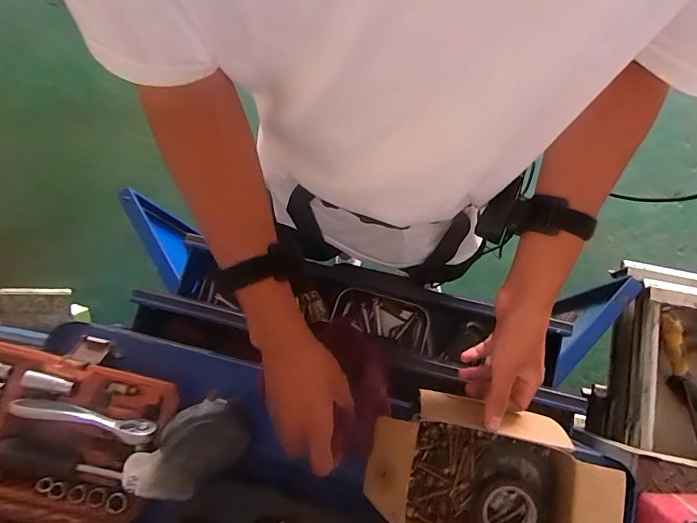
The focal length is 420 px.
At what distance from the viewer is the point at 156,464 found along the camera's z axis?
0.42 m

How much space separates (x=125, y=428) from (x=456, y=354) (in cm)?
44.3

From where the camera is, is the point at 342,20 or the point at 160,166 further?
the point at 160,166

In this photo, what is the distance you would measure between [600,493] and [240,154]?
463 mm

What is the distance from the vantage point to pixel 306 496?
17.41 inches

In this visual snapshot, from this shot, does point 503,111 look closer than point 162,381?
Yes

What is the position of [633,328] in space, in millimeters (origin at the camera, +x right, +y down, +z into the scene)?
(519, 121, 707)

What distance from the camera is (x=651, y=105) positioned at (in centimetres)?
34.2

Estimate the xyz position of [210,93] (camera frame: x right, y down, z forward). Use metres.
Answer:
(-0.112, -0.138, 0.359)

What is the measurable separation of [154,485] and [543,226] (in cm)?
45.1

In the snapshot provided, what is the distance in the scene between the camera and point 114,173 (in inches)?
75.09

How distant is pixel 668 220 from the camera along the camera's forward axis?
56.67 inches

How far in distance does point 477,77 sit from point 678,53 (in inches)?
6.09

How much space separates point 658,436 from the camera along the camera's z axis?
2.047 feet

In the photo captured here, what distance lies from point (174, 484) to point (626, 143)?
1.791 ft

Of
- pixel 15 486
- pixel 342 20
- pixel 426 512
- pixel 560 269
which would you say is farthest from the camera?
pixel 15 486

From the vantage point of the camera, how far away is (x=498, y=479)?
1.332 ft

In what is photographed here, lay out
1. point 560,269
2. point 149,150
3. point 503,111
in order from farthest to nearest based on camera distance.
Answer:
point 149,150
point 560,269
point 503,111

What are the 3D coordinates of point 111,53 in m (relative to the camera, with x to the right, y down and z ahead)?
(-0.159, -0.141, 0.303)

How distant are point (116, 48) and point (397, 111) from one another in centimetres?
19.3

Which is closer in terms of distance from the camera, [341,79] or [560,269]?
[341,79]

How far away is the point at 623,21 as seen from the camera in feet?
0.70

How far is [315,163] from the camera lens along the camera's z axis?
1.356 ft
